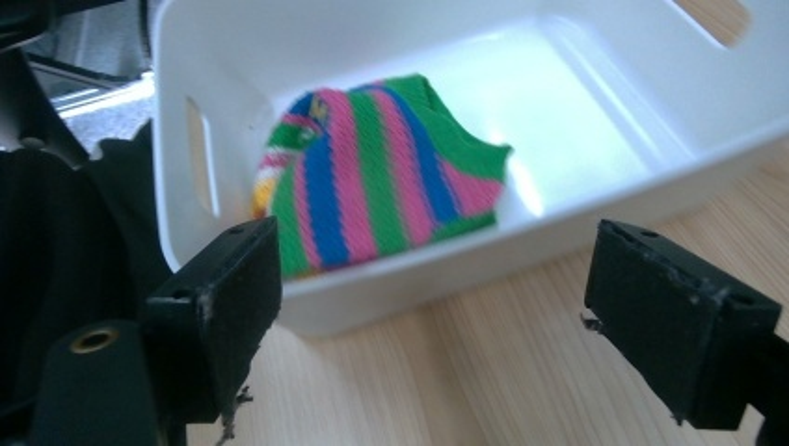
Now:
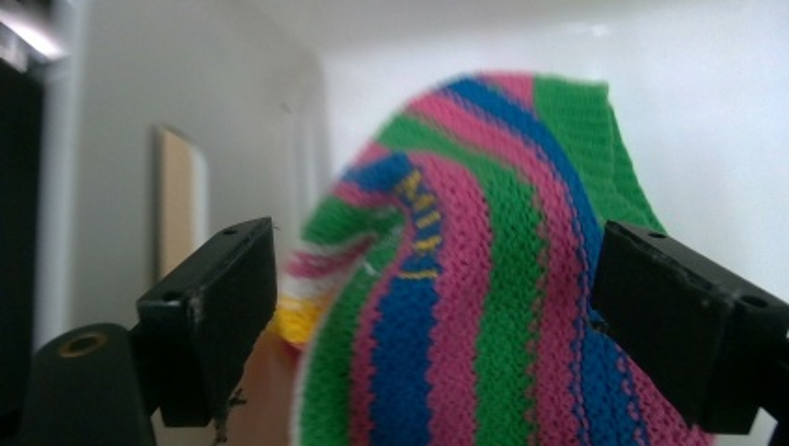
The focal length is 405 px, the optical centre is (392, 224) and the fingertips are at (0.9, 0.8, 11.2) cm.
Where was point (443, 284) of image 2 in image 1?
[334, 144]
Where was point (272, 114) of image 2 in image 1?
[244, 129]
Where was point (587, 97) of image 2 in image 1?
[410, 78]
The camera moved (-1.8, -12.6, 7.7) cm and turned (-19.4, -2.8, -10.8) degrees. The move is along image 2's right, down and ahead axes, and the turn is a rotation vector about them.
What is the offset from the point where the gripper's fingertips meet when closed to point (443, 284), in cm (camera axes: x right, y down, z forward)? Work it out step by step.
In image 1: (334, 144)
Lens distortion: small
Corrected for the turn = (334, 144) rotated by (19.4, 2.8, 10.8) degrees = (380, -23)
Parallax in y = -23 - 284 = -307 px
Pixels from centre = -23 - 224 = -247 px
Depth = (focal length · move down - pixels from centre · move ahead) / parallax = (405 · (-12.6) - (-247) · 7.7) / (-307) = (-5103 - (-1901.9)) / (-307) = -3201.1 / (-307) = 10.4 cm
Right of the camera = (x - centre x) · depth / focal length = (443 - 392) · 10.4 / 405 = 1.3 cm
Down from the camera = (y - centre y) · depth / focal length = (284 - 224) · 10.4 / 405 = 1.5 cm
Offset = (right, down, depth) - fingertips = (1.3, 1.5, 10.4) - (0.9, 0.8, 11.2) = (0.4, 0.7, -0.8) cm
Between the fingers? yes
